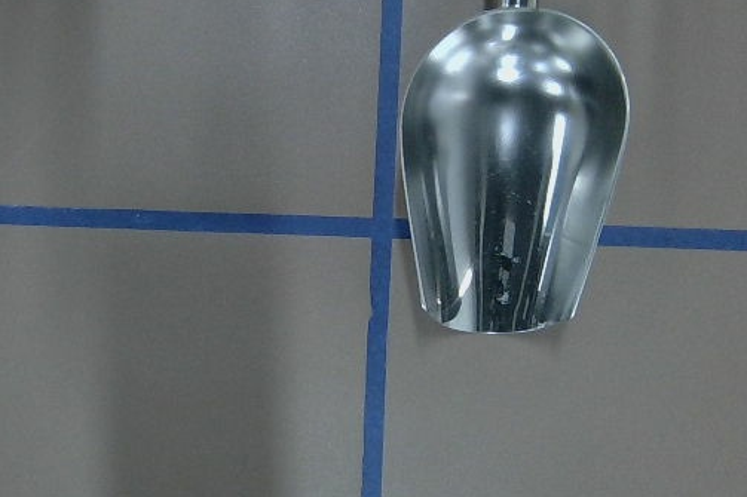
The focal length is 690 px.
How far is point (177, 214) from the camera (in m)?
0.346
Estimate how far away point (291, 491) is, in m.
0.342
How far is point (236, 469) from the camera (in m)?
0.344
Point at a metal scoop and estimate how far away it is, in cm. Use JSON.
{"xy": [513, 178], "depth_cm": 30.0}
